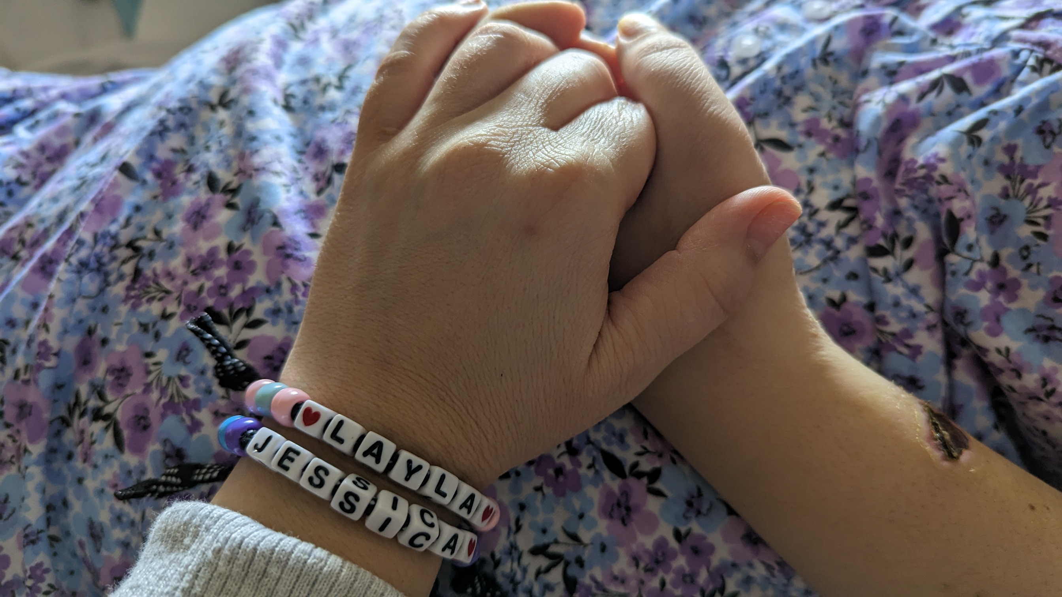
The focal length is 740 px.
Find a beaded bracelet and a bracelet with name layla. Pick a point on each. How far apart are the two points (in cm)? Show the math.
Beaded bracelet: at (349, 493), depth ≈ 15.4 cm
Bracelet with name layla: at (370, 449), depth ≈ 15.6 cm
Offset across the image ≈ 0.9 cm
Depth offset = 15.6 - 15.4 = 0.2 cm
Distance = sqrt(offset across the image^2 + depth offset^2) = sqrt(0.9^2 + 0.2^2) = 0.9 cm
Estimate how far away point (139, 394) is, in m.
0.198
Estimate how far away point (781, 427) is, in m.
0.180
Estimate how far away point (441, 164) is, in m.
0.173
